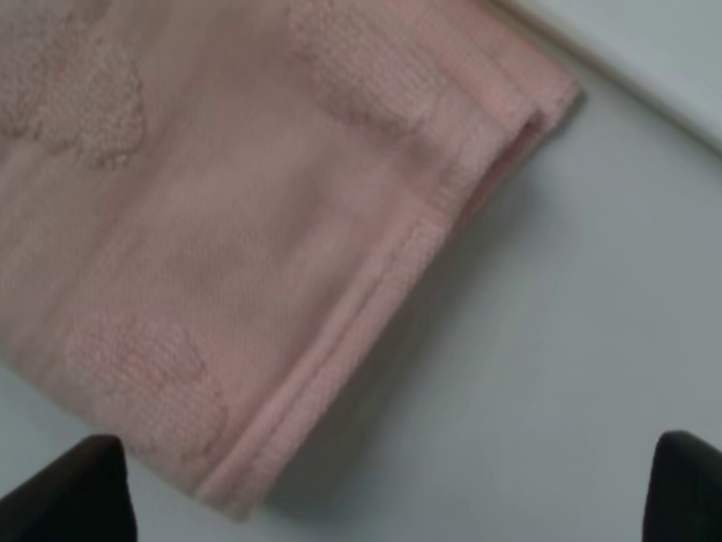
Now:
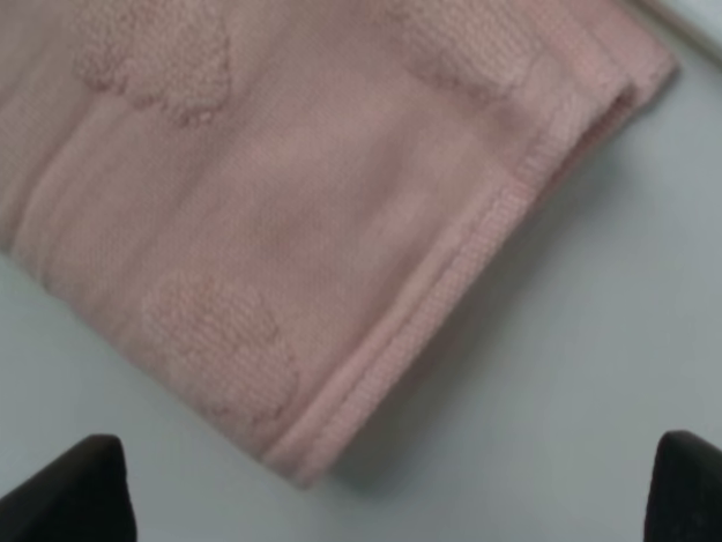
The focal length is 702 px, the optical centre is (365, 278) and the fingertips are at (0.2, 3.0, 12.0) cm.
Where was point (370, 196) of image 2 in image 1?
[290, 231]
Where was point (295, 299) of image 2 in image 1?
[220, 335]
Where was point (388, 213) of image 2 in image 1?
[309, 246]
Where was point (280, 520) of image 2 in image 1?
out of view
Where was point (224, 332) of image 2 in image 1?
[149, 371]
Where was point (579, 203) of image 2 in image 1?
[498, 227]
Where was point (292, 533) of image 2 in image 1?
out of view
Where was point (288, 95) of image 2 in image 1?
[203, 135]
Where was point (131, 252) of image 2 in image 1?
[52, 295]
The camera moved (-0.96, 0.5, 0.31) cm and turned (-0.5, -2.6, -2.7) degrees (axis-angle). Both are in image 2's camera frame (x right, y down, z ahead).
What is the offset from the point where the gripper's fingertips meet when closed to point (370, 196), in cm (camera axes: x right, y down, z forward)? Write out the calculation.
In image 1: (290, 231)
Lens distortion: small
Corrected for the turn = (290, 231) rotated by (0.5, 2.6, 2.7) degrees = (324, 222)
Disparity in x = 324 − 370 = -46 px
Pixels from centre = 324 − 365 = -41 px
Depth = (focal length × move right − pixels from centre × move ahead) / disparity = (702 × (-0.96) − (-41) × 0.31) / (-46) = (-673.92 − (-12.71)) / (-46) = -661.21 / (-46) = 14.4 cm
Right of the camera = (x − centre x) × depth / focal length = (370 − 365) × 14.4 / 702 = 0.1 cm
Down from the camera = (y − centre y) × depth / focal length = (196 − 278) × 14.4 / 702 = -1.7 cm
From the fingertips = (right, down, depth) − fingertips = (0.1, -1.7, 14.4) − (0.2, 3.0, 12.0) = (-0.1, -4.7, 2.4) cm
Would the fingertips close on that exact spot? no
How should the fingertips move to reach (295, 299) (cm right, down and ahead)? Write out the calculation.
In image 1: (220, 335)
Lens distortion: small
Corrected for the turn = (220, 335) rotated by (0.5, 2.6, 2.7) degrees = (251, 322)
Disparity in x = 251 − 295 = -44 px
Pixels from centre = 251 − 365 = -114 px
Depth = (focal length × move right − pixels from centre × move ahead) / disparity = (702 × (-0.96) − (-114) × 0.31) / (-44) = (-673.92 − (-35.34)) / (-44) = -638.58 / (-44) = 14.5 cm
Right of the camera = (x − centre x) × depth / focal length = (295 − 365) × 14.5 / 702 = -1.4 cm
Down from the camera = (y − centre y) × depth / focal length = (299 − 278) × 14.5 / 702 = 0.4 cm
From the fingertips = (right, down, depth) − fingertips = (-1.4, 0.4, 14.5) − (0.2, 3.0, 12.0) = (-1.6, -2.6, 2.5) cm
Would the fingertips close on that exact spot? no
